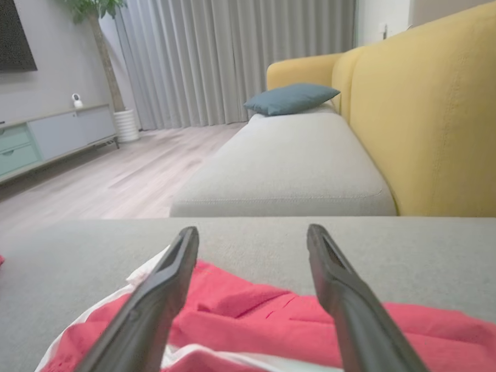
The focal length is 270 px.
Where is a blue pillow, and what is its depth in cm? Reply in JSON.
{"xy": [284, 101], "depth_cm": 159.3}
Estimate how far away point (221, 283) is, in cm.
29.0
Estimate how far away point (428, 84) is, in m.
0.48
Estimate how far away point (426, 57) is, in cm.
49.6
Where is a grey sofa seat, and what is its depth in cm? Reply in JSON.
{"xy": [294, 168], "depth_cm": 70.5}
